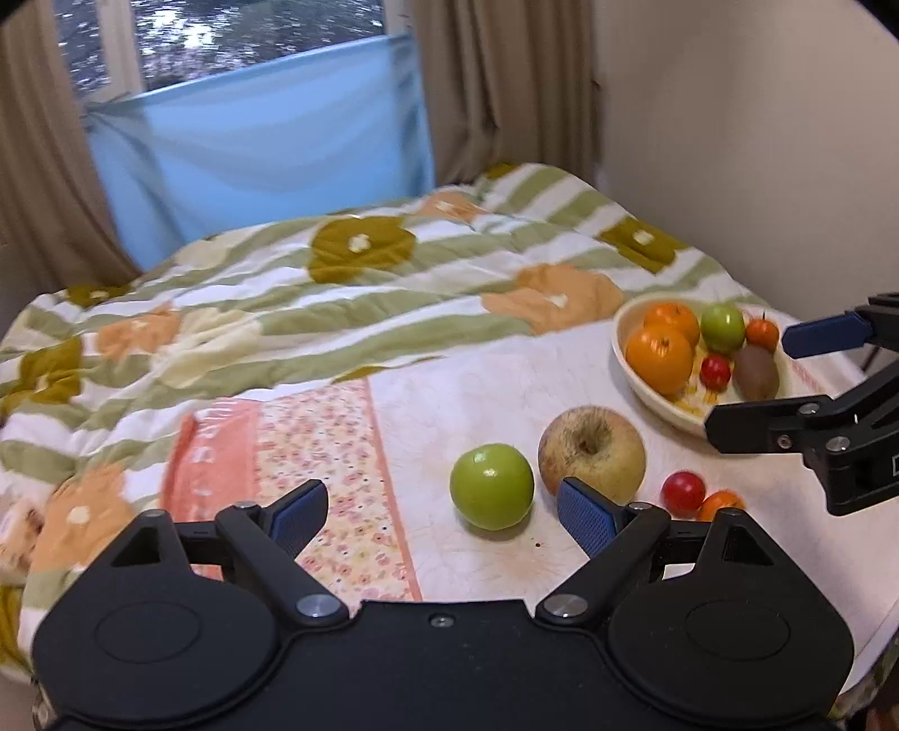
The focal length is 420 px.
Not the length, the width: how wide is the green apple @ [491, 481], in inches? ~2.1in
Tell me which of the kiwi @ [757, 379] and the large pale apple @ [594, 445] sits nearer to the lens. The large pale apple
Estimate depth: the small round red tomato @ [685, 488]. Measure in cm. ~25.3cm
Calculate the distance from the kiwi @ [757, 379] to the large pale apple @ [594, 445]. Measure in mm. ~204mm
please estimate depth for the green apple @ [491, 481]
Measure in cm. ~25.3cm
